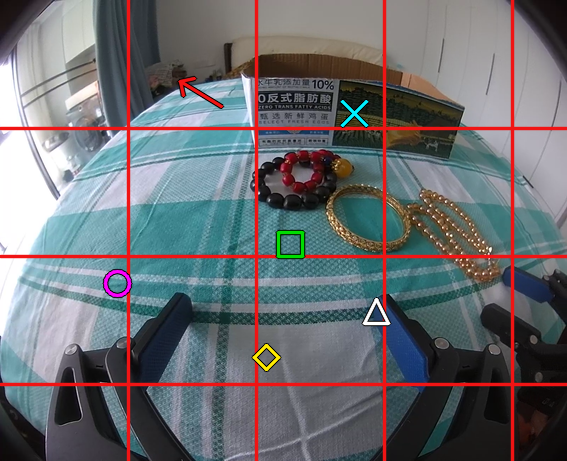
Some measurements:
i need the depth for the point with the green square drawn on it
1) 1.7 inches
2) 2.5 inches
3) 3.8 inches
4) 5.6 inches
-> 4) 5.6 inches
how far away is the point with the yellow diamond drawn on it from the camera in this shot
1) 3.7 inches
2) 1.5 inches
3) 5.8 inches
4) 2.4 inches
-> 1) 3.7 inches
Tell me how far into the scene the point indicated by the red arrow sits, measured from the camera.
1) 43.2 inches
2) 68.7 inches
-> 2) 68.7 inches
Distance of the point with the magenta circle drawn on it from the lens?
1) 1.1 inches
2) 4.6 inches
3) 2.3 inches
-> 2) 4.6 inches
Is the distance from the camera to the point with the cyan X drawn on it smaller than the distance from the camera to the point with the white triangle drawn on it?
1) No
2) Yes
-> 1) No
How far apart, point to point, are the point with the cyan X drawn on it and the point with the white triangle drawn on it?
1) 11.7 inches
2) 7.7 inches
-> 2) 7.7 inches
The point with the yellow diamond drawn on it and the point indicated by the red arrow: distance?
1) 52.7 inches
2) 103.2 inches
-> 2) 103.2 inches
